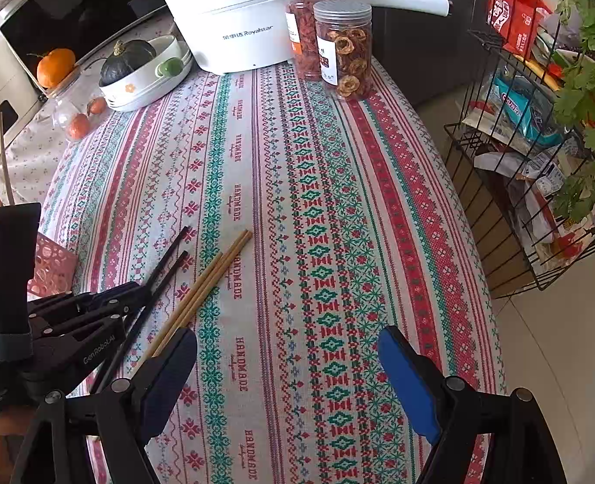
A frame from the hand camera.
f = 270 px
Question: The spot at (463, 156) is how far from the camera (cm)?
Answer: 36.2cm

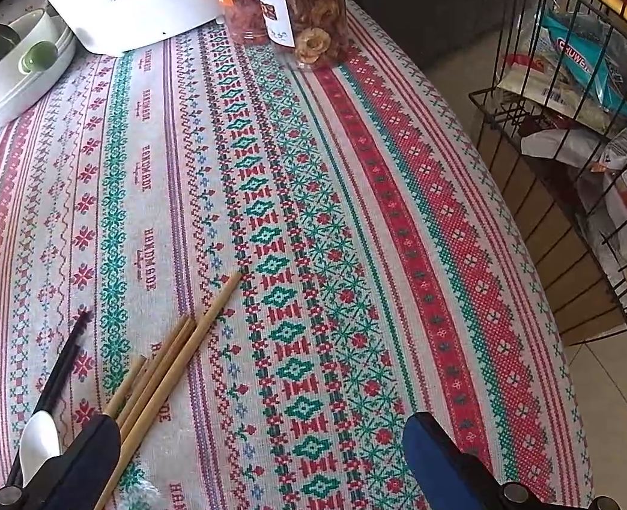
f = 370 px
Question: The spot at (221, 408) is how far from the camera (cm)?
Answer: 15.4cm

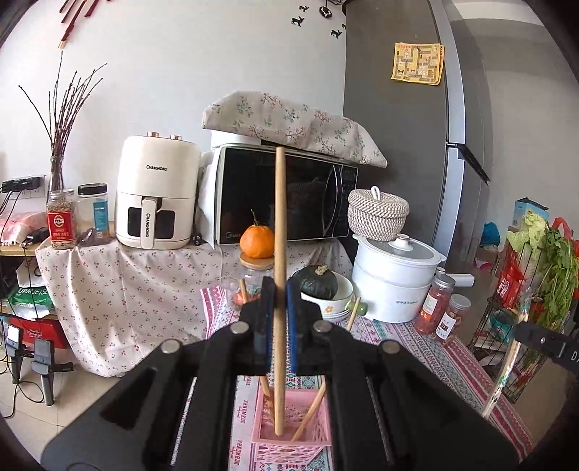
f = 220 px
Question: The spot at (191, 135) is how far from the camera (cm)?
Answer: 72.8cm

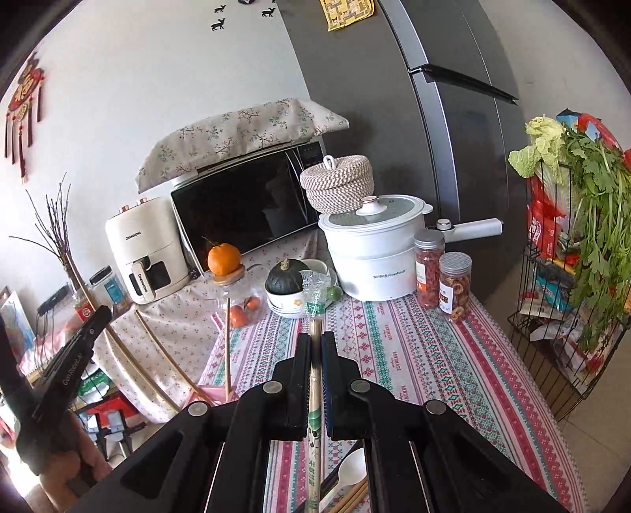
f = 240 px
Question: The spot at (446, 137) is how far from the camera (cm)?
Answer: 45.8cm

